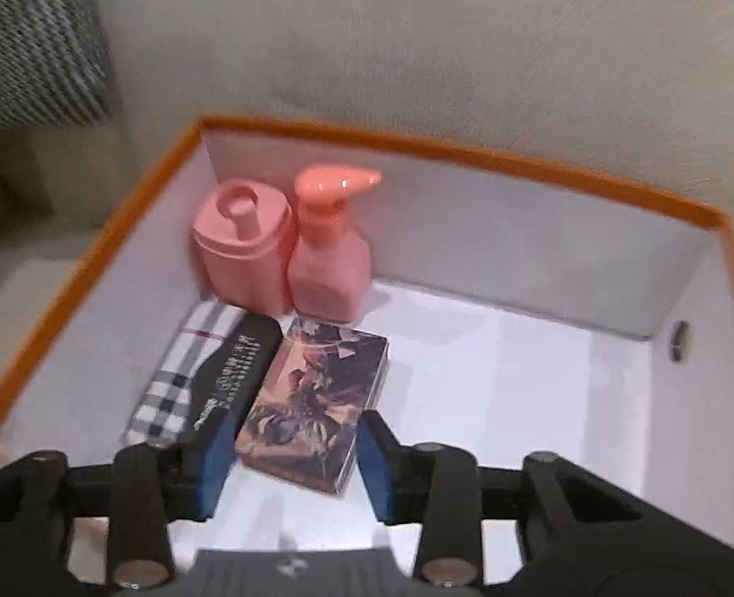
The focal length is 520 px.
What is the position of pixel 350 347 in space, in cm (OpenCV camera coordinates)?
(-0.8, 2.4, 25.5)

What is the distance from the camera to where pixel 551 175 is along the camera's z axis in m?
0.21

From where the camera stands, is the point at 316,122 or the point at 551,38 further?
the point at 316,122

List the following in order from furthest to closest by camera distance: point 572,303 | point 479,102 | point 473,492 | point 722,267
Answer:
point 572,303
point 479,102
point 722,267
point 473,492

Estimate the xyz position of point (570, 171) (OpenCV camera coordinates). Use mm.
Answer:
(88, -54, 209)

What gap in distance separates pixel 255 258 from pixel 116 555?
20.9cm

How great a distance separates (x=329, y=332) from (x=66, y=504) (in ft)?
0.63

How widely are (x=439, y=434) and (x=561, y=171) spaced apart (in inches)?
5.28

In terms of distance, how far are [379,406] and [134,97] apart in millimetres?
224

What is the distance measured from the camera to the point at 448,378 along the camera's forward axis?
26.6 centimetres

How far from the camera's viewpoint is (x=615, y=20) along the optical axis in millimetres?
184

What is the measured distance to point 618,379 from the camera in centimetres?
25.4

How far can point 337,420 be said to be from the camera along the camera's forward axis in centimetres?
23.5

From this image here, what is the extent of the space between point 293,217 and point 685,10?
219 millimetres

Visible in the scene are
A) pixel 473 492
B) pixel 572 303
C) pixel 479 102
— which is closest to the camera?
pixel 473 492

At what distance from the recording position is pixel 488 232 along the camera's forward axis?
24.6 cm

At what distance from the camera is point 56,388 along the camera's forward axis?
0.19 meters

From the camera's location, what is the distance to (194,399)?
0.25m

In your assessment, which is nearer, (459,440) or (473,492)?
(473,492)

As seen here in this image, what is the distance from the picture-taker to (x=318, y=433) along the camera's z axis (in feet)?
0.76

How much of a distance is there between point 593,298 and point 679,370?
0.193ft

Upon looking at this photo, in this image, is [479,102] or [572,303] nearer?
[479,102]

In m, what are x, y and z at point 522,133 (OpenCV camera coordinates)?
(0.072, -0.074, 0.224)
